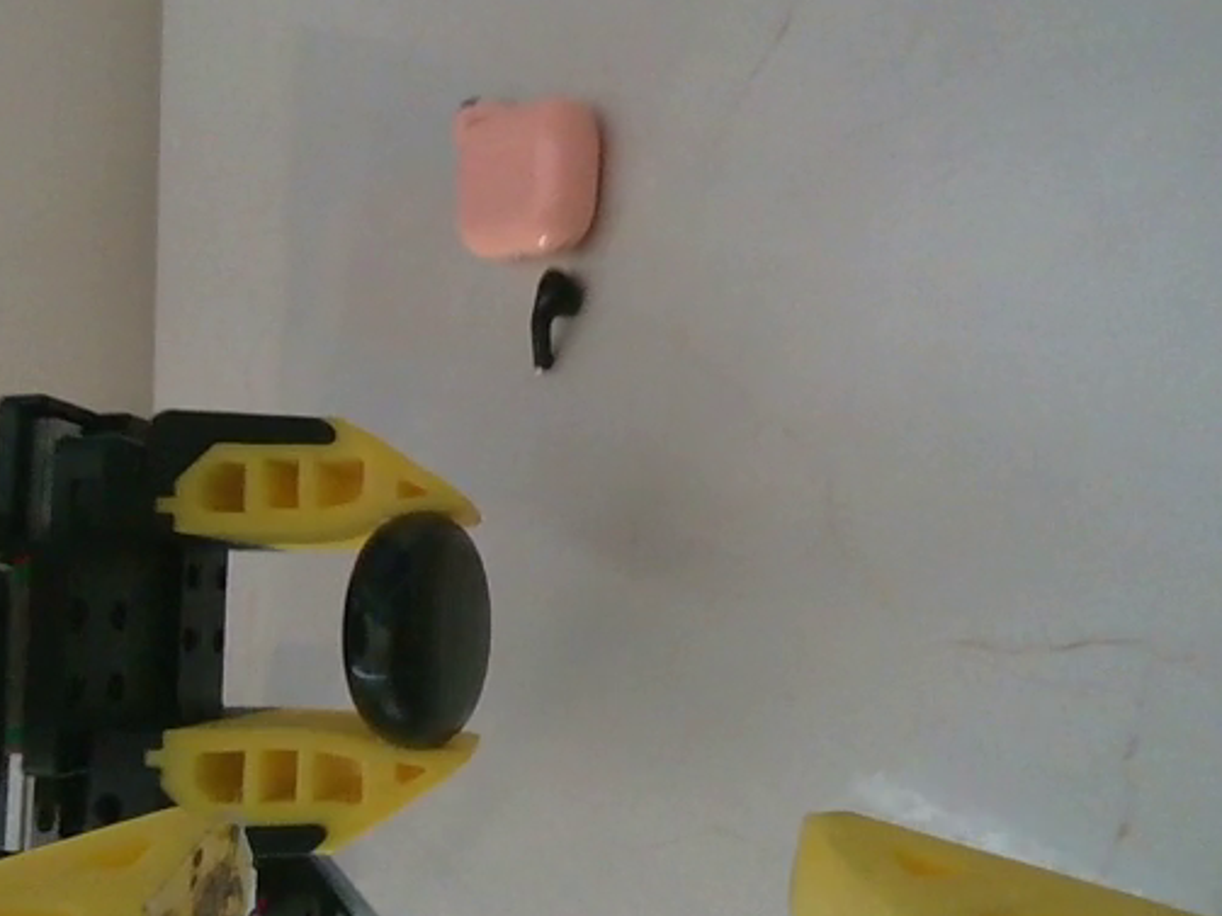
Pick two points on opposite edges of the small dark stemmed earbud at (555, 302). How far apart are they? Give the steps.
Real size: about 2.6 cm
Opposite edges: (532, 351), (569, 275)
Size in pixels = sqrt((569 - 532)^2 + (351 - 275)^2) = 85 px
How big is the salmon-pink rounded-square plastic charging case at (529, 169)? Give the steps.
Real size: about 4.5 cm
Opposite edges: (529, 100), (529, 258)
Size in pixels = 258 - 100 = 158 px
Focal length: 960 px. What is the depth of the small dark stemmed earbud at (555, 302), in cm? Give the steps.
Depth = focal length * real size / size in pixels = 960 * 2.6 / 85 = 29.4 cm
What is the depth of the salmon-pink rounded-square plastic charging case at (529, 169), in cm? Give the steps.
Depth = focal length * real size / size in pixels = 960 * 4.5 / 158 = 27.3 cm
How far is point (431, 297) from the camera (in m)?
0.368
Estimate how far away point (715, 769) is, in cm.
25.7
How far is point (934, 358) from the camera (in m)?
0.200
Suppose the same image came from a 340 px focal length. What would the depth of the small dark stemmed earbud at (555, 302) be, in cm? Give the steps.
Depth = focal length * real size / size in pixels = 340 * 2.6 / 85 = 10.4 cm
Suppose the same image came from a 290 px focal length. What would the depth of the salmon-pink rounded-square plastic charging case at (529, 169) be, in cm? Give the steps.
Depth = focal length * real size / size in pixels = 290 * 4.5 / 158 = 8.3 cm
